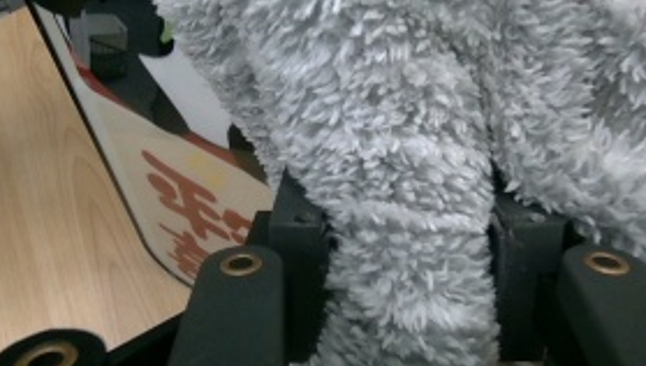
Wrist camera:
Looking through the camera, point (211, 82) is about 0.090 meters away.
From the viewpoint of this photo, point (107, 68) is 0.183 meters away.
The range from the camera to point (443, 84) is 0.075 meters.
